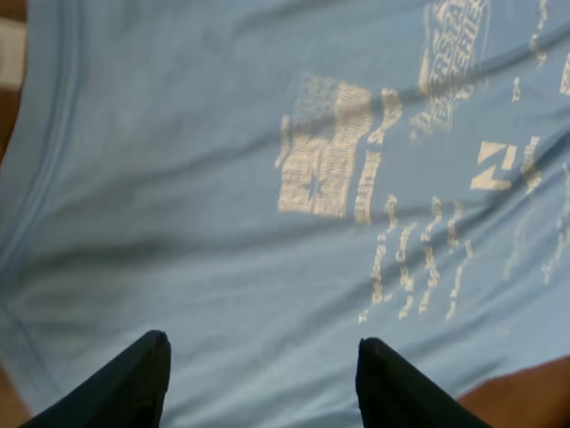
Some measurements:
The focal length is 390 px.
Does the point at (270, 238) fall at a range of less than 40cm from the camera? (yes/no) Yes
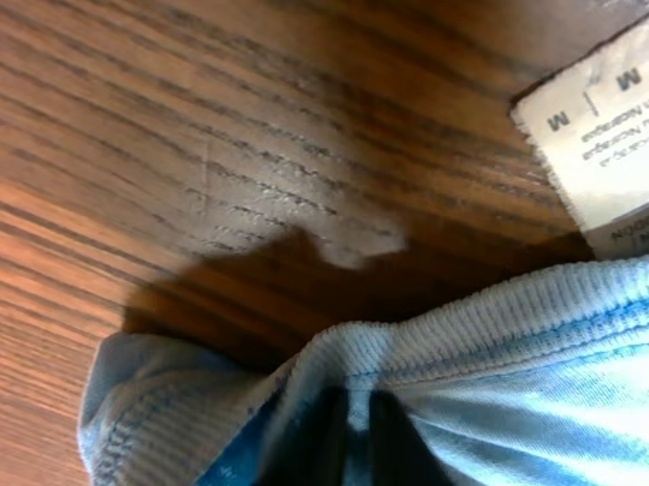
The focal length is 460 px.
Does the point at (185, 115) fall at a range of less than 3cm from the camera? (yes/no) No
